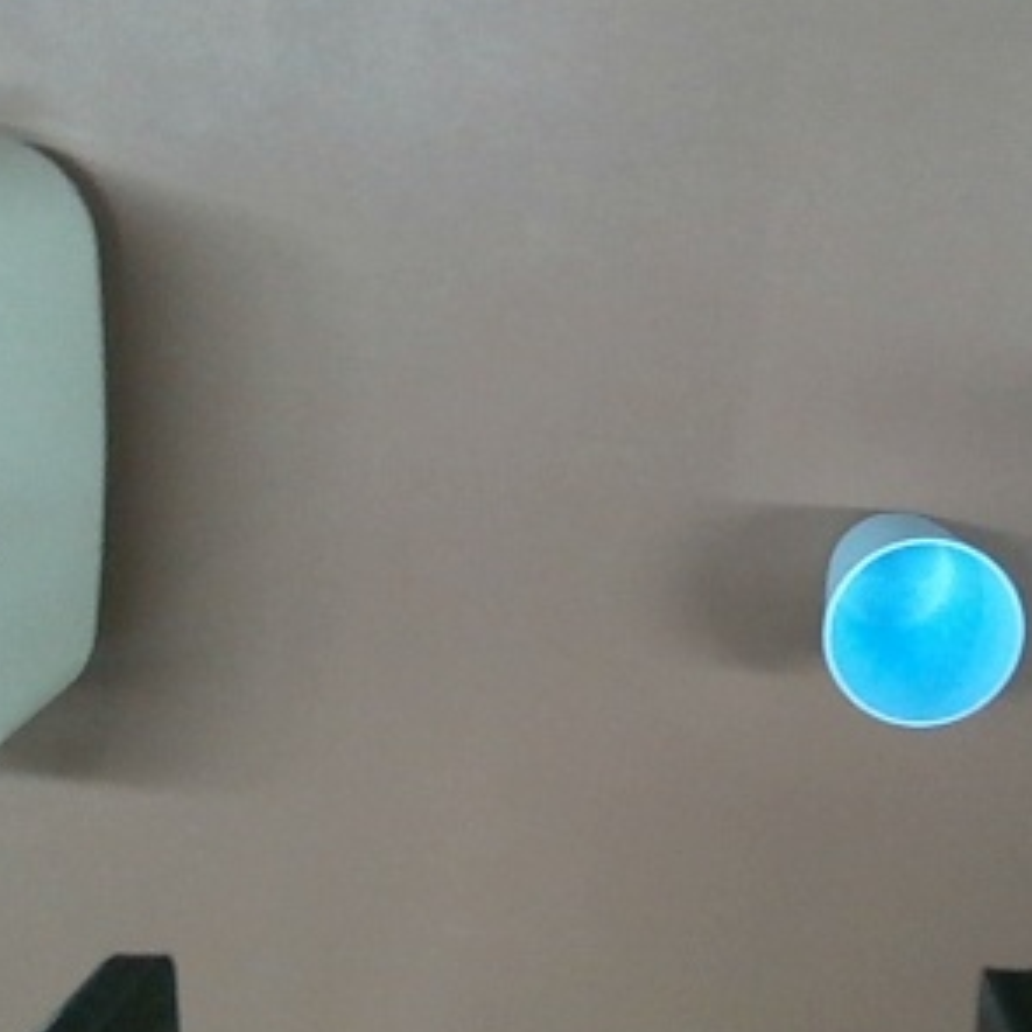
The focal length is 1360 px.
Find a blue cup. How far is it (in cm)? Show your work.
Pixel: (921, 617)
Edge pixels: (827, 620), (1026, 620)
Size in the image = 1026 - 827 = 199 px
Actual size ≈ 8.4 cm
Distance = focal length · actual size / size in the image = 1360 · 8.4 / 199 = 57.4 cm
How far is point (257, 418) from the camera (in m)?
0.595
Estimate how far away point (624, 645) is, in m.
0.619
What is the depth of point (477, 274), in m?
0.578
